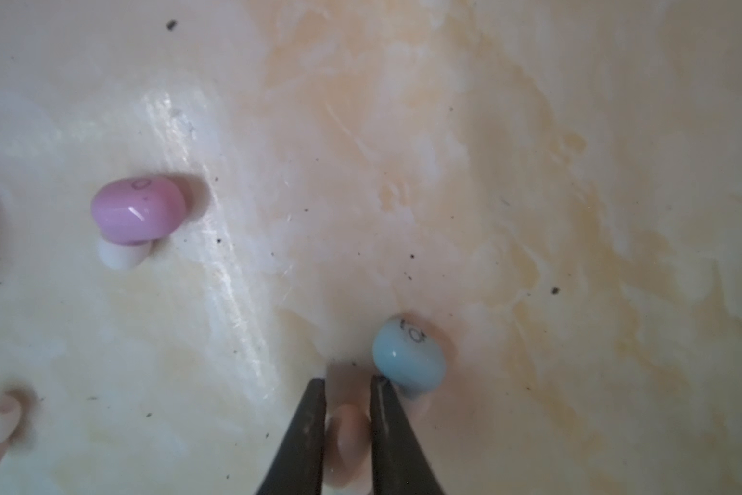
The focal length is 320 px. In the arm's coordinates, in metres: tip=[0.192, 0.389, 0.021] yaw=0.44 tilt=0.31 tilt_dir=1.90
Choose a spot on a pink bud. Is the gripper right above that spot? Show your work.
Pink bud: pixel (348, 436)
Spot straight below the gripper: (346, 393)
Gap right in the image ≈ 0.001 m
Gap up in the image ≈ -0.006 m
Image right, in the arm's axes = (cos(yaw), sin(yaw)) = (cos(0.44), sin(0.44)) = (0.905, 0.426)
Image up, in the arm's axes = (-sin(yaw), cos(yaw)) = (-0.426, 0.905)
Move = gap right × image right + gap up × image up = 0.001 × (0.905, 0.426) + (-0.006) × (-0.426, 0.905) = (0.003, -0.005) m
Goal = tip + move = (0.192, 0.389) + (0.003, -0.005) = (0.195, 0.384) m
Length of the move = √(0.003² + (-0.005)²) = 0.006 m
Lined up (within 0.02 m)? 0.006 < 0.02, so yes
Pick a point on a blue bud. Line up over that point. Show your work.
Blue bud: pixel (410, 352)
Spot straight below the gripper: (346, 393)
Gap right in the image ≈ 0.018 m
Gap up in the image ≈ 0.016 m
Image right, in the arm's axes = (cos(yaw), sin(yaw)) = (cos(0.44), sin(0.44)) = (0.905, 0.426)
Image up, in the arm's axes = (-sin(yaw), cos(yaw)) = (-0.426, 0.905)
Move = gap right × image right + gap up × image up = 0.018 × (0.905, 0.426) + 0.016 × (-0.426, 0.905) = (0.009, 0.022) m
Goal = tip + move = (0.192, 0.389) + (0.009, 0.022) = (0.201, 0.411) m
Length of the move = √(0.009² + 0.022²) = 0.024 m
Lined up before the move (within 0.02 m)? 0.024 ≥ 0.02, so no
